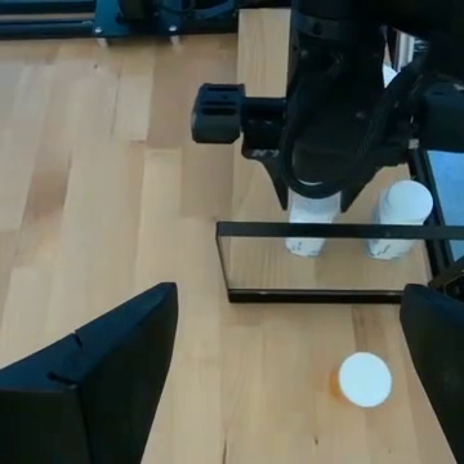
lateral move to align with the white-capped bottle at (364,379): 9 centimetres to the right
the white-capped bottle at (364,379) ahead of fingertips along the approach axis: 20 centimetres
